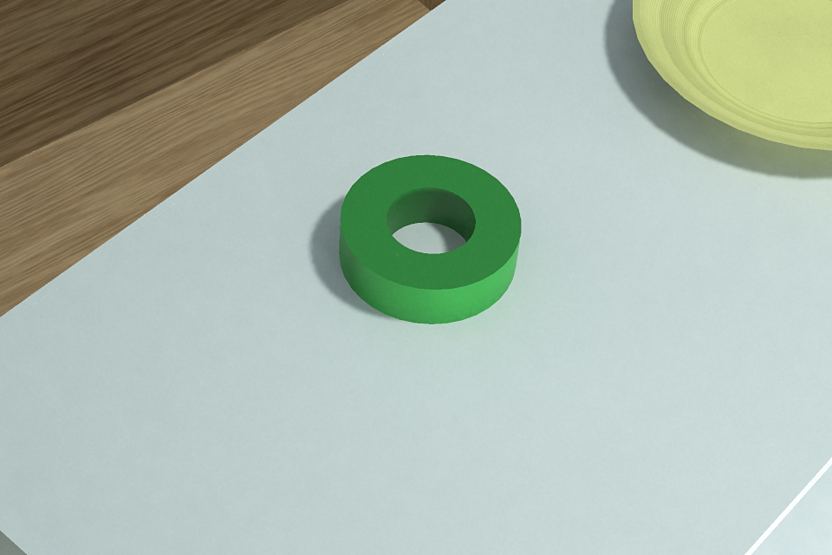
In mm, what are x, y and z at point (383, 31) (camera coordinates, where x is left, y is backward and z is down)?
(26, -1357, -194)

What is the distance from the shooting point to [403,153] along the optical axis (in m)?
0.66

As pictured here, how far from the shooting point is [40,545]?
54.0 cm

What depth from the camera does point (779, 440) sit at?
0.58m

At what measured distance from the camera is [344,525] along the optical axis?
1.810ft

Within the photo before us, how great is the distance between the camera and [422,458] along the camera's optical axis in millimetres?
570

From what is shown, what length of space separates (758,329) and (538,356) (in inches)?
3.20

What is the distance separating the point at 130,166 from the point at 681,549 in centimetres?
77.1

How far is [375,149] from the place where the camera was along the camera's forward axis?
662 mm

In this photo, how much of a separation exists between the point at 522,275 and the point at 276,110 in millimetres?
694

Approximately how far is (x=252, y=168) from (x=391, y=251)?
7.9 centimetres

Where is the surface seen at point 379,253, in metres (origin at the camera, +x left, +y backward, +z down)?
(0.013, -0.602, -0.008)

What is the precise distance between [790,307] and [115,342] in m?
0.24

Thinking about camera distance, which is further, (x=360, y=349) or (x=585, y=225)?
(x=585, y=225)

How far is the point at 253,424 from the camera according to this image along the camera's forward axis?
0.57m

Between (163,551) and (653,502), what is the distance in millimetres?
160

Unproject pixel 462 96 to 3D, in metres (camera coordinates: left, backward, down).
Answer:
(-0.018, -0.684, -0.072)

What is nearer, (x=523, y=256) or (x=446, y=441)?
(x=446, y=441)

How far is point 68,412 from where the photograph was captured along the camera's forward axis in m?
0.57

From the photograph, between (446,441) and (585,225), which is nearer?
(446,441)

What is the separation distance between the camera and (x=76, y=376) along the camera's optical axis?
0.58 meters
